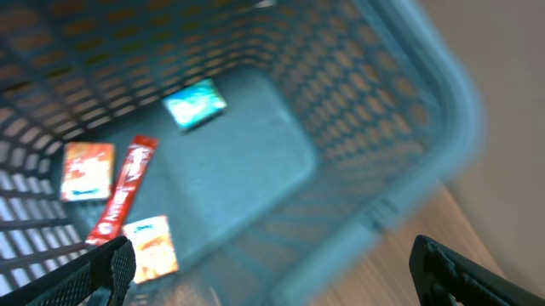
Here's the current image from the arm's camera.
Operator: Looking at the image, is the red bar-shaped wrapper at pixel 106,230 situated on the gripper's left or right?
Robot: Left, judging by the image.
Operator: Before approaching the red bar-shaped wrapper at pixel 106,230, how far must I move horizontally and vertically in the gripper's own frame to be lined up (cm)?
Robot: You'd move 21.2 cm left and 17.1 cm down.
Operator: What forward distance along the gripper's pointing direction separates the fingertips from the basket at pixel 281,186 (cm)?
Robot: Approx. 30.2 cm.
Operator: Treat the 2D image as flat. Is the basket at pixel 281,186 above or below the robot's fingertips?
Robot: The basket at pixel 281,186 appears above the robot's fingertips in the 2D image.
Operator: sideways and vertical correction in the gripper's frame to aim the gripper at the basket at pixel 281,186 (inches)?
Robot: It's 0.5 in right and 6.6 in down in the gripper's frame.
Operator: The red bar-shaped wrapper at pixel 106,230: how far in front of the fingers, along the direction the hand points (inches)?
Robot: Close to 7.9 in.
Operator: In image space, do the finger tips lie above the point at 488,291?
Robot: Yes.
